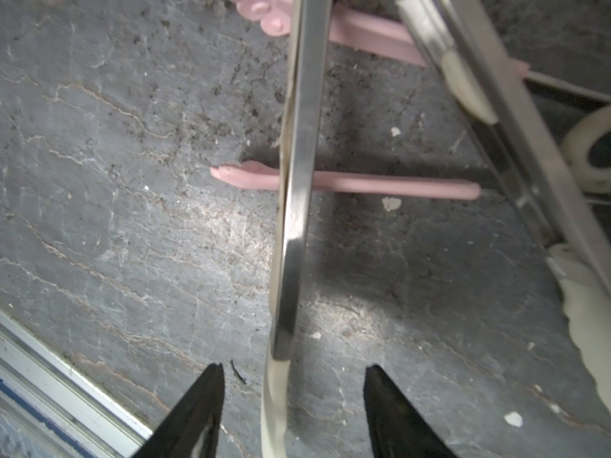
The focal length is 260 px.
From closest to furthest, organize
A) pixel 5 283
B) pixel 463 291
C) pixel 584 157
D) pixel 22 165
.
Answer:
pixel 584 157 < pixel 463 291 < pixel 22 165 < pixel 5 283

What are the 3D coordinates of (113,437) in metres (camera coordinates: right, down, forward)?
(-0.140, 0.142, 0.182)

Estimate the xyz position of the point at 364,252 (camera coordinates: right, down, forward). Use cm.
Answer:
(2.7, 1.0, 11.8)

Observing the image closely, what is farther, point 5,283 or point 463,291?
point 5,283

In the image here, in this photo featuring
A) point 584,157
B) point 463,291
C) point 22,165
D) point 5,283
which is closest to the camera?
point 584,157

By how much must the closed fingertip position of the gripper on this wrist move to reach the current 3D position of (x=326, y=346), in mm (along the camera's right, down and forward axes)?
(13, 6, 38)

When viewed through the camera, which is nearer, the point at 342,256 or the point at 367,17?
the point at 367,17

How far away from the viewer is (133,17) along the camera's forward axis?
112 millimetres

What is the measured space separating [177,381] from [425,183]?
174 mm

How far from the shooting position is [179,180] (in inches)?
4.98

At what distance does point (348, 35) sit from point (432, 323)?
0.118 metres

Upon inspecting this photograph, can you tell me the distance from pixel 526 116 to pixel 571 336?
0.316ft

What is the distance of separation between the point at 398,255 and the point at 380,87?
0.066 m

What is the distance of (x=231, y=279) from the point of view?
0.134 m

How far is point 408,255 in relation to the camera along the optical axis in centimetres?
11.5

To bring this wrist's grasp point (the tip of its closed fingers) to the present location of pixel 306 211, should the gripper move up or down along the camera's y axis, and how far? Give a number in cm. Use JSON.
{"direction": "up", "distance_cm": 5.6}

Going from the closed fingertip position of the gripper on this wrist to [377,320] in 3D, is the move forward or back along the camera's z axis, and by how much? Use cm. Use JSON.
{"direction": "forward", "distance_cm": 3.0}

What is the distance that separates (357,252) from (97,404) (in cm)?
21.2

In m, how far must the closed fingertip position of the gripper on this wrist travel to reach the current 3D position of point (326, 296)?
0.039

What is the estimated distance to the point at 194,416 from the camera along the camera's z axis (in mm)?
68

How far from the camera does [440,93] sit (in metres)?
0.099

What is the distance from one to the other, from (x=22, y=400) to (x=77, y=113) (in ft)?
0.708

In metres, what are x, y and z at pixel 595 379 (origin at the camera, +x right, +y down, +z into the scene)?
(0.122, 0.059, 0.112)

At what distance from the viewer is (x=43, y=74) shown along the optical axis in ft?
0.415

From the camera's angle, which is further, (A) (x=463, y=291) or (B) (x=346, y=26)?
(A) (x=463, y=291)

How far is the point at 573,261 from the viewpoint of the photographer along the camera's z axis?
0.276 feet

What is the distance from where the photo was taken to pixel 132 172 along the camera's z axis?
5.12 inches
